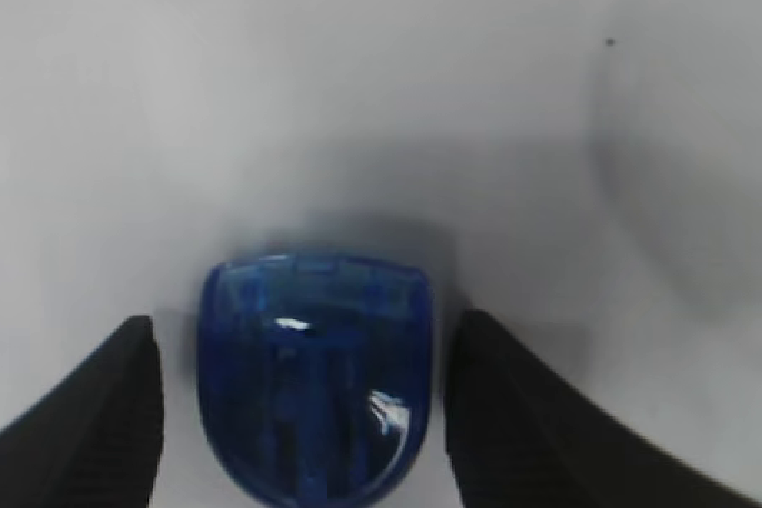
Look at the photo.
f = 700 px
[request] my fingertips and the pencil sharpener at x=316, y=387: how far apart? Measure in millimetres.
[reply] 14
